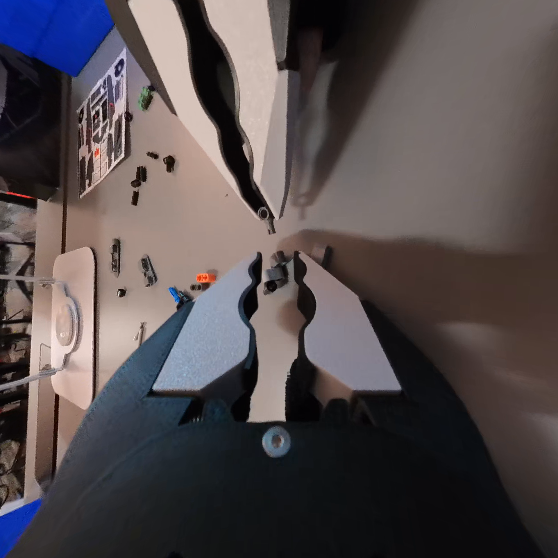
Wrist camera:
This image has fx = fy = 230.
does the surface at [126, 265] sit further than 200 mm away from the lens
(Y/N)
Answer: Y
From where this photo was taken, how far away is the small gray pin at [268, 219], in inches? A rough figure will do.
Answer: 5 in
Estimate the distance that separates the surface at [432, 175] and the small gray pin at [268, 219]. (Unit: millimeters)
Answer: 86 mm
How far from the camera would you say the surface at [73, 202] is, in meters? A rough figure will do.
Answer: 0.38 m
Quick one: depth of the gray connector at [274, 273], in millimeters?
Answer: 154 mm
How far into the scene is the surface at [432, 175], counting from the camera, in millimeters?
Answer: 117 mm
